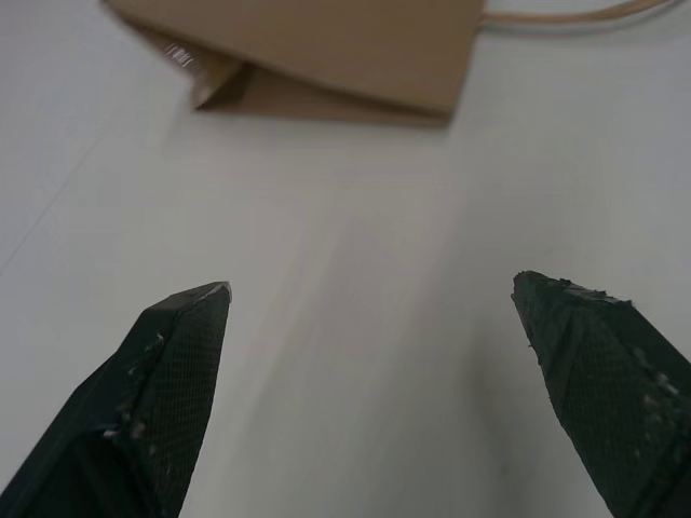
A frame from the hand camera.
Operator: How far do you reckon the surface at [65, 186] is from the surface at [418, 354] (cm)? Use a full sentence.
Robot: The 3D distance between the surface at [65, 186] and the surface at [418, 354] comes to 25.0 centimeters.
Operator: depth from camera for the surface at [65, 186]
I need it in cm. Use a full sentence.
Robot: The camera sees the surface at [65, 186] at a depth of 26.8 centimeters.
Operator: Which of the surface at [175, 408] or the surface at [418, 354] is the shorter distance from the camera? Use a full sentence.
Robot: Between the surface at [175, 408] and the surface at [418, 354], the one that comes first in depth is the surface at [175, 408].
Operator: From this vantage point, how far off is the surface at [206, 389] (cm)? Use a full sentence.
Robot: The estimated depth of the surface at [206, 389] from the camera is 8.5 centimeters.
